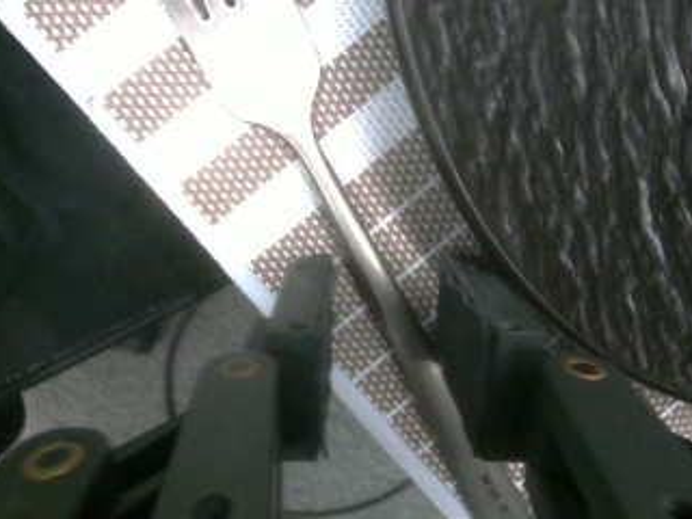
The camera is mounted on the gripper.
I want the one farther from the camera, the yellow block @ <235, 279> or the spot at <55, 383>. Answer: not in frame
